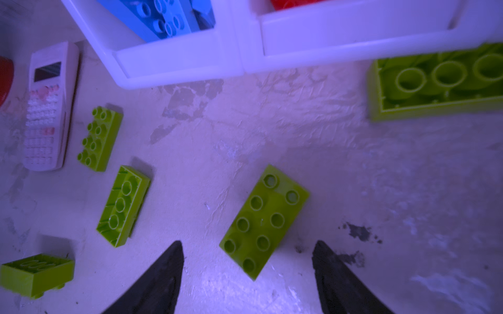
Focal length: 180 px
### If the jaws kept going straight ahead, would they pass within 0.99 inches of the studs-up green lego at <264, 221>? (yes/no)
yes

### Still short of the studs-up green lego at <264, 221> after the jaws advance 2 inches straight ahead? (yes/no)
no

